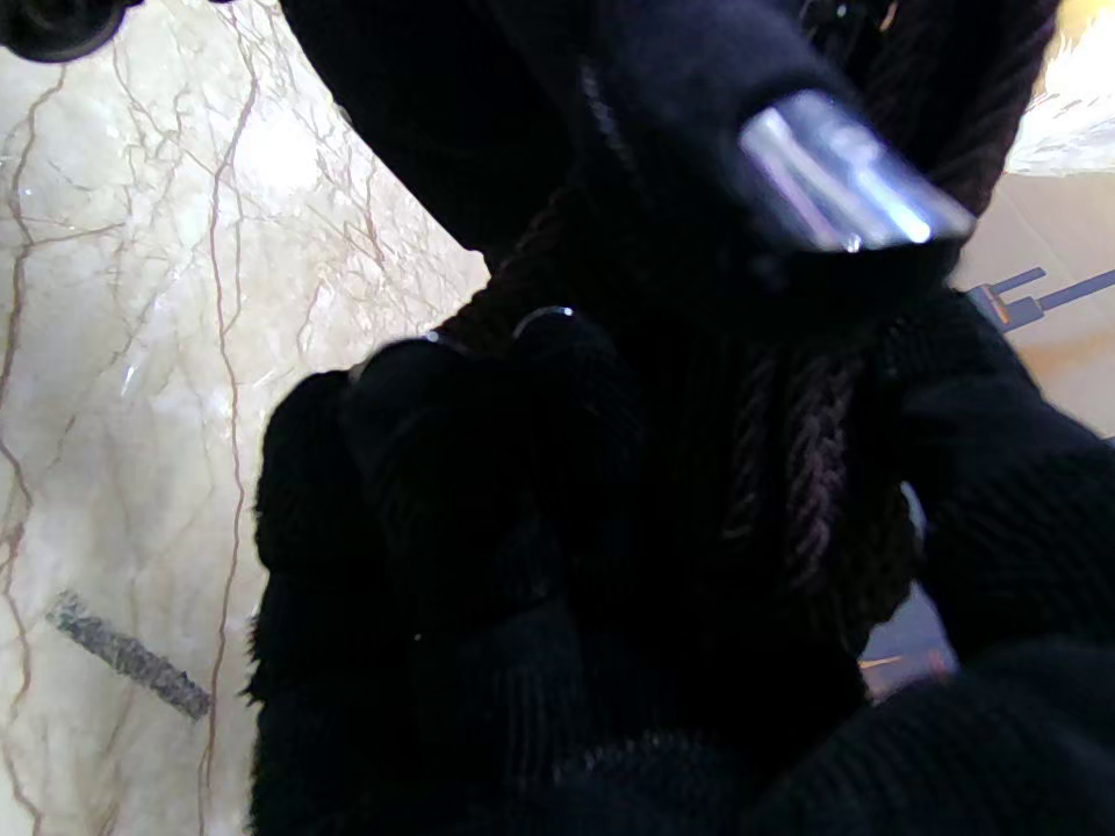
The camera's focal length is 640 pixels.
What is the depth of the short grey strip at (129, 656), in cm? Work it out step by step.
Physical size ≈ 5.1 cm
Edge pixels: (56, 603), (208, 713)
Size in pixels = √((208 - 56)² + (713 - 603)²) = 188 px
Depth = focal length · physical size / size in pixels = 640 · 5.1 / 188 = 17.4 cm
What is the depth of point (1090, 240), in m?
0.444
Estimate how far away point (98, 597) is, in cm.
16.9
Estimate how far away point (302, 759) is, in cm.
7.6
